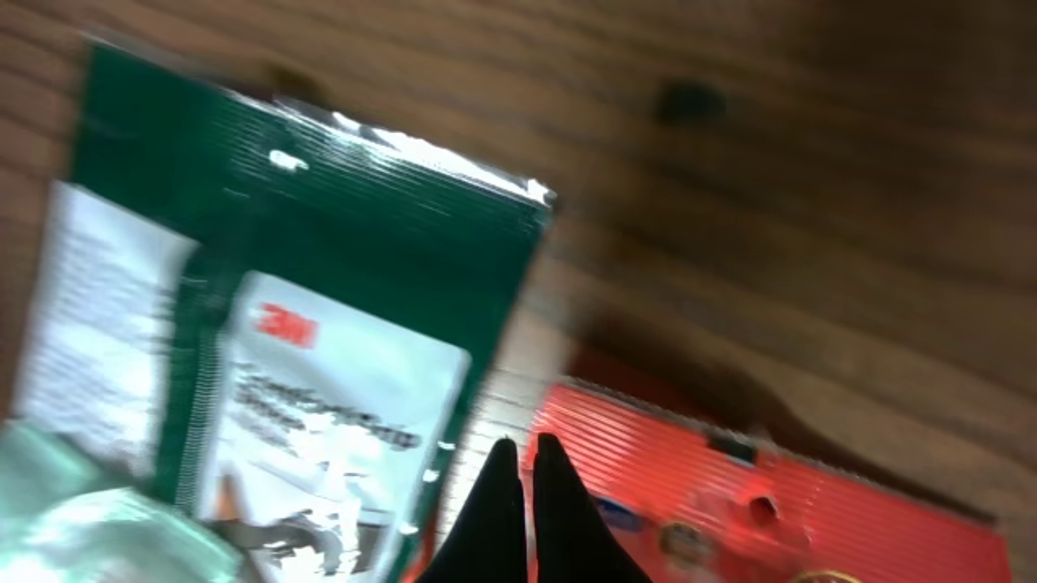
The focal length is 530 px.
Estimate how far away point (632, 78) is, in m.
0.129
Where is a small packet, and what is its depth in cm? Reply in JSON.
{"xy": [289, 251], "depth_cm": 13.7}
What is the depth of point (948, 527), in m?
0.119
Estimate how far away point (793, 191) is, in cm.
12.6
